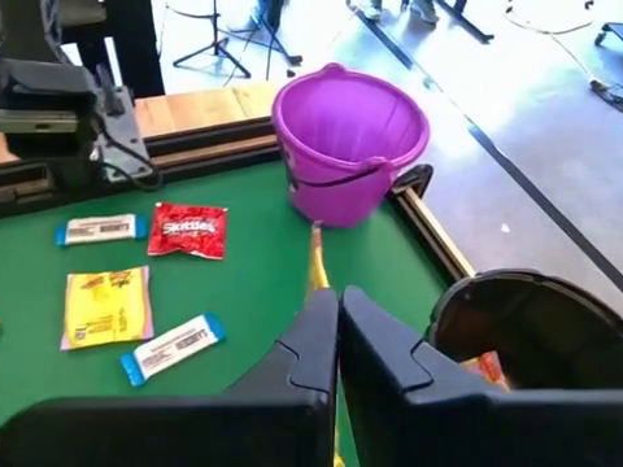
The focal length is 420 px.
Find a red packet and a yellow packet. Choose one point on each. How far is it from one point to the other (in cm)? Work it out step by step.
Red packet: pixel (187, 226), depth ≈ 48.3 cm
Yellow packet: pixel (107, 296), depth ≈ 41.6 cm
Gap across the image ≈ 9.4 cm
Depth gap = 48.3 − 41.6 = 6.7 cm
Distance = √(gap across the image² + depth gap²) = √(9.4² + 6.7²) = 11.5 cm
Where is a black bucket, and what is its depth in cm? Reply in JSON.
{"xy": [514, 311], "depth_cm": 37.4}
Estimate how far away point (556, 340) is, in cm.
36.8
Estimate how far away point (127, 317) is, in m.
0.407
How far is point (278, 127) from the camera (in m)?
0.421
